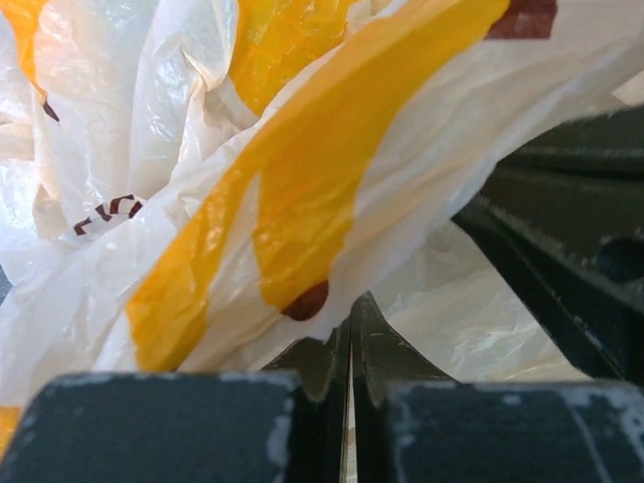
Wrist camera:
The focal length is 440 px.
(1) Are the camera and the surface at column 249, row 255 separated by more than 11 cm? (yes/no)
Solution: no
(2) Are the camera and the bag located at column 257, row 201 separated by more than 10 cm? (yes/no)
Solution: no
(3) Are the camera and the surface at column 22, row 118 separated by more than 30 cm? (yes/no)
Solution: no
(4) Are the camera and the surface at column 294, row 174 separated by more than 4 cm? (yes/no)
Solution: yes
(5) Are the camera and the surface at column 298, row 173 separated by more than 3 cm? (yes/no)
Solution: yes
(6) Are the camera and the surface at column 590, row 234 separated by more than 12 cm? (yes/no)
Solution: no
